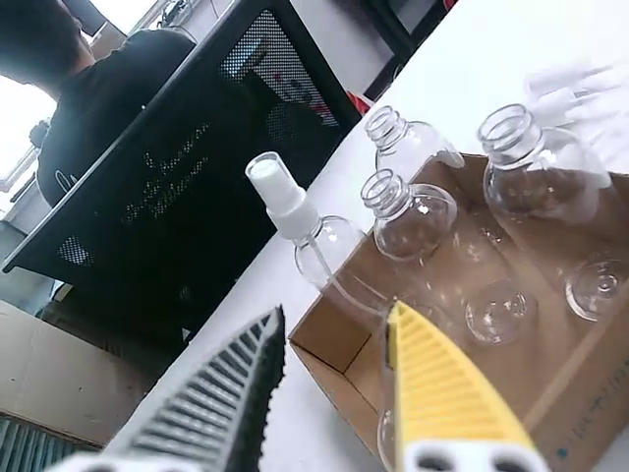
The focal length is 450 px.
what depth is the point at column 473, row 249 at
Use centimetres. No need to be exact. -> Roughly 26 centimetres
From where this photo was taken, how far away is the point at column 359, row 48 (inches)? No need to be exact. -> Roughly 70 inches
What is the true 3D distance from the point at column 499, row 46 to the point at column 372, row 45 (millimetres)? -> Roughly 1545 millimetres
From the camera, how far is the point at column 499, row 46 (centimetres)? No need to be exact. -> Roughly 36 centimetres
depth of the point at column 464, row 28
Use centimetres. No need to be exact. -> Roughly 41 centimetres
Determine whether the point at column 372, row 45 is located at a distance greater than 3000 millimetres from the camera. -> No
